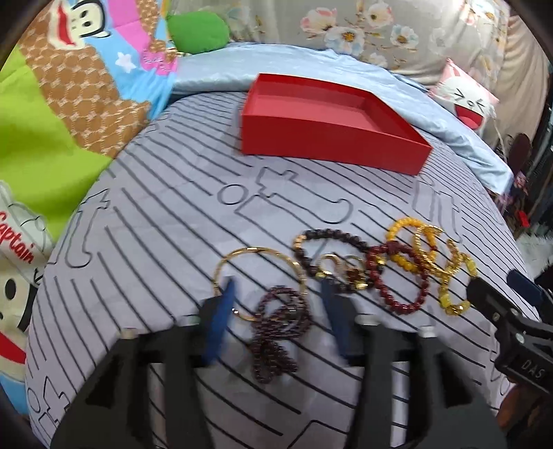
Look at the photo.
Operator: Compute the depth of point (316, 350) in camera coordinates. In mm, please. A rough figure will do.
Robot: 113 mm
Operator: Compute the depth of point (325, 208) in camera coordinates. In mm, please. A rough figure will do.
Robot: 187 mm
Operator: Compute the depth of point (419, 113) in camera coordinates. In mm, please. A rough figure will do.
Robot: 404 mm
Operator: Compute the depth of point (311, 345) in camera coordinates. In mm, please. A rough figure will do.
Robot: 115 mm
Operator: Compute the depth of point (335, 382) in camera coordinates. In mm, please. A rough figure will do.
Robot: 99 mm
